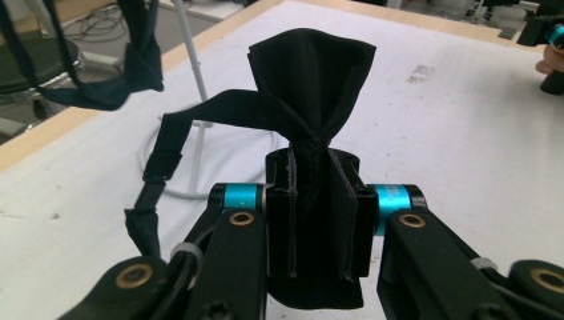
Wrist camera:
The black strap seen at (160,160) and the spot at (205,111) sit about 2.7 cm from each other.
The estimated depth of the black strap seen at (160,160) from the camera is 11.1 cm.
From where the picture was taken, the spot at (361,71) is about 8.7 cm away.
From the lens, the spot at (150,74) is about 14.0 cm away.
